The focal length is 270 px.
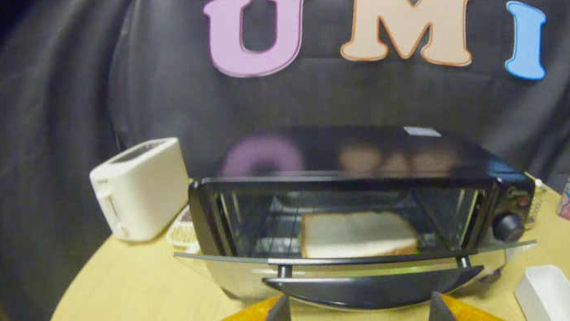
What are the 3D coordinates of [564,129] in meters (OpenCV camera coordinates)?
(0.922, -0.177, 0.540)

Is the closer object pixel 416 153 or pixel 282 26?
pixel 416 153

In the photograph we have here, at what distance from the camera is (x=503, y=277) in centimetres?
25.0

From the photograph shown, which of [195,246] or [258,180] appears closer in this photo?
[258,180]

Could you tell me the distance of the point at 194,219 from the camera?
239 millimetres

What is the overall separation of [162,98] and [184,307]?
0.639 meters

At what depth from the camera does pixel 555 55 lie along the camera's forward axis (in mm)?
463

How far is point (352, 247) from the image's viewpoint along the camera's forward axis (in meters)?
0.236

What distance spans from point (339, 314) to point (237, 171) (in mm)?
220

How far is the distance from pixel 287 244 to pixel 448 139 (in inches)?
10.15

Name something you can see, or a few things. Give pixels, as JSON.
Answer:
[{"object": "toaster oven", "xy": [357, 204]}]

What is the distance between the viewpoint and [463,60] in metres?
0.559

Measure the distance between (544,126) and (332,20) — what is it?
2.482ft

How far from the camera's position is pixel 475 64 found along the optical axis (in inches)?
21.90

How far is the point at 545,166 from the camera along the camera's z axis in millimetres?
606

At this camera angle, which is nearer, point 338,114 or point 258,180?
point 258,180

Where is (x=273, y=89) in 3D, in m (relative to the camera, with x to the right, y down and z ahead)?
(-0.038, -0.205, 0.669)

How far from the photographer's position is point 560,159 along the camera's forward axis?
0.583 metres
